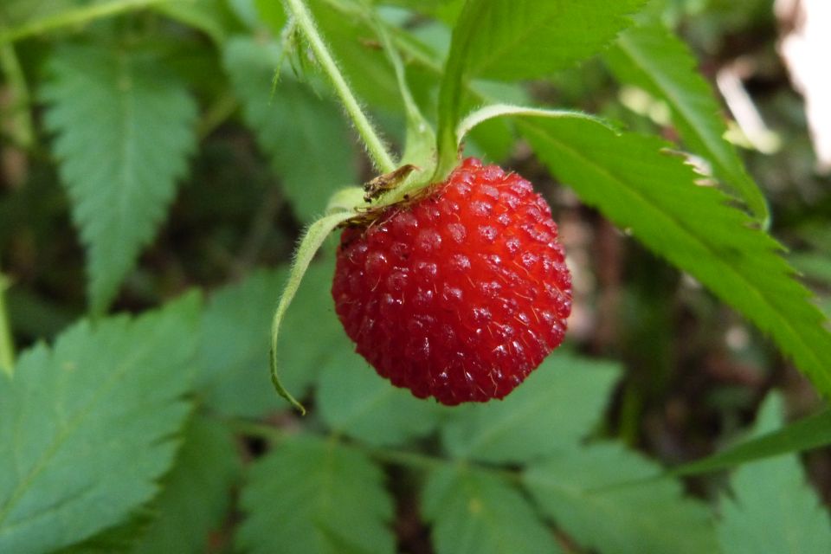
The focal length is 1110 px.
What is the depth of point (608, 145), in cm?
10.3
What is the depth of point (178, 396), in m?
0.119
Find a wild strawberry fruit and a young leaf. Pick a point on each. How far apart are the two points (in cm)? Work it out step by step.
Wild strawberry fruit: pixel (456, 286), depth ≈ 9.5 cm
Young leaf: pixel (117, 151), depth ≈ 13.8 cm
Difference across the image ≈ 4.4 cm
Depth difference = 13.8 - 9.5 = 4.3 cm
Distance = √(difference across the image² + depth difference²) = √(4.4² + 4.3²) = 6.2 cm
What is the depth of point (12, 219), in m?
0.173
